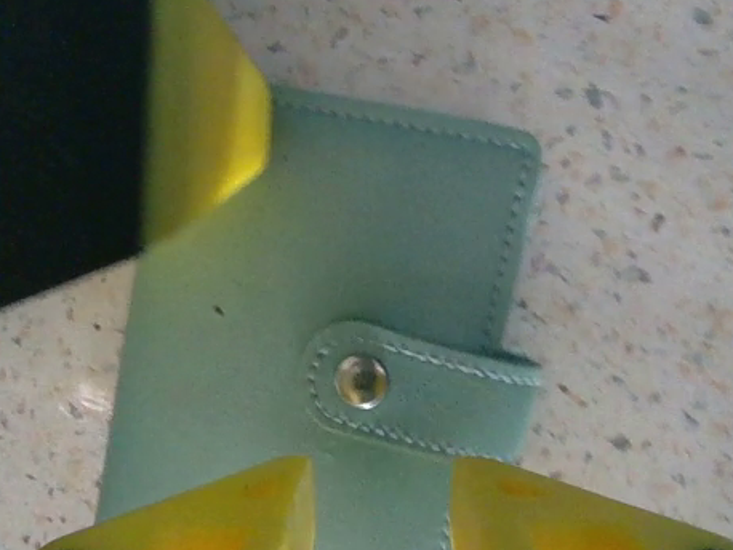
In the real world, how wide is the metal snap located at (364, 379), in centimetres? approx. 1.0 centimetres
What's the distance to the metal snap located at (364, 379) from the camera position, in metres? approx. 0.119 metres
